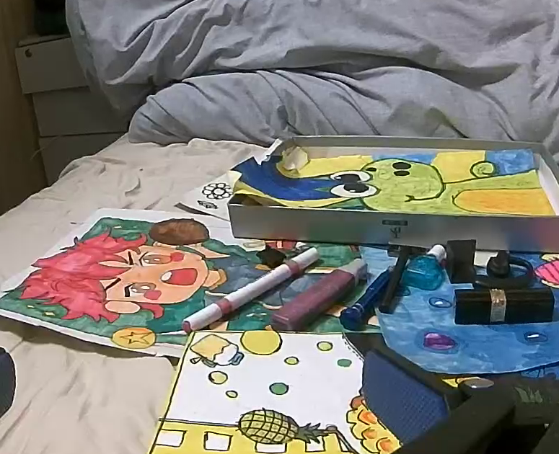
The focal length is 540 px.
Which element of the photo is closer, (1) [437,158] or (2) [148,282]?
(2) [148,282]

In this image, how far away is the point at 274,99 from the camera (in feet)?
2.640

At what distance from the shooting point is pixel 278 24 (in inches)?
31.80

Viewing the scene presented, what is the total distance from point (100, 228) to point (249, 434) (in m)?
0.355

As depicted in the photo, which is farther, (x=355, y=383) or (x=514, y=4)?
(x=514, y=4)

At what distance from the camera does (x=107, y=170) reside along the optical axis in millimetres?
778

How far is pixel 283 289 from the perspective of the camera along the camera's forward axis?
45.0 centimetres

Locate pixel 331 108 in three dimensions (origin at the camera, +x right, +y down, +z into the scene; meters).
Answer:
(0.076, -0.167, 0.754)

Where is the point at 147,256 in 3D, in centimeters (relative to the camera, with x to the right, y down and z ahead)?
(-12.6, 2.9, 50.7)

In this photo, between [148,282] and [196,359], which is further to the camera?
[148,282]

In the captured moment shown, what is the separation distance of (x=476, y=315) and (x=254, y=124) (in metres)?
0.533

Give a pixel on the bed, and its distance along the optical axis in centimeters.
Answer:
(75, 418), 30.2 centimeters

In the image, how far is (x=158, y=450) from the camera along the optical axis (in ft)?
0.913

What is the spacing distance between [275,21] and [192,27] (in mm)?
152

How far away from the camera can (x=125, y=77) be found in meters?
0.914

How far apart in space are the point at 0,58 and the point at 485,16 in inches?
44.48

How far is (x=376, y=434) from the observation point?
0.937 feet

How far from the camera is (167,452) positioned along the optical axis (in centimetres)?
27.7
